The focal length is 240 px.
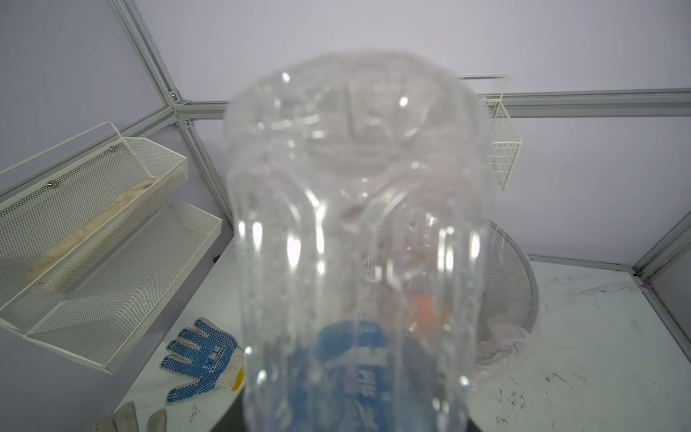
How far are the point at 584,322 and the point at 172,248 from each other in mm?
984

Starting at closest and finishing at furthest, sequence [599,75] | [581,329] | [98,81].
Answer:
1. [599,75]
2. [98,81]
3. [581,329]

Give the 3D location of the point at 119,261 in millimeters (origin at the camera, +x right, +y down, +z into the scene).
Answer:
(-474, 106, 518)

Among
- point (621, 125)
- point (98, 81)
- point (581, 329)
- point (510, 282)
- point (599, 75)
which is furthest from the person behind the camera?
point (581, 329)

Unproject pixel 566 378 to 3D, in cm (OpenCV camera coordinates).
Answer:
(43.1, 30.4, 46.4)

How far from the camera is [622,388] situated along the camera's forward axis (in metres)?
0.446

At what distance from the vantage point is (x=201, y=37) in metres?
0.524

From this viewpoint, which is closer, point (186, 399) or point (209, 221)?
point (186, 399)

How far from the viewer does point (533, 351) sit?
19.74 inches

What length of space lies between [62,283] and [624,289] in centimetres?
109.0

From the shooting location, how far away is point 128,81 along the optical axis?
1.757ft

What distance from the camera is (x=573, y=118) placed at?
453 mm

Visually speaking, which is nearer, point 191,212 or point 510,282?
point 510,282

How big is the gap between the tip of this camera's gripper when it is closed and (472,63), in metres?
0.506

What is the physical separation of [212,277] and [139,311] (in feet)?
0.663

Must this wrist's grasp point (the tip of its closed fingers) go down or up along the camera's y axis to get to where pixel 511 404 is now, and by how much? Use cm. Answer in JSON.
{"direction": "down", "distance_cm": 28.6}

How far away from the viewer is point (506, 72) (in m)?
0.430

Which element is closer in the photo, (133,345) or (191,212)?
(133,345)

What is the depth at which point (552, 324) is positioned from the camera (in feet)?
1.753

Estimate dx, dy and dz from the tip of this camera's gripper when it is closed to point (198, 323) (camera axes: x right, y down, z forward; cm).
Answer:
(-36.5, 22.5, 52.8)

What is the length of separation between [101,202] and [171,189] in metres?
0.129

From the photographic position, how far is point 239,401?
6.4 centimetres

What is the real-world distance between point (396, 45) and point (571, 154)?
411 mm

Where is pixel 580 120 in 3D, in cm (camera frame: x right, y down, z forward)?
(44.6, -15.4, 45.1)

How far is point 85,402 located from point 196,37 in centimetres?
74.2

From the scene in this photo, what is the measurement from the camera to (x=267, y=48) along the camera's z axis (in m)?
0.503

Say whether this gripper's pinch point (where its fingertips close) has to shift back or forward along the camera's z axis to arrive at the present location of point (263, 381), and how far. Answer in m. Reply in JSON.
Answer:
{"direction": "back", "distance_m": 0.021}
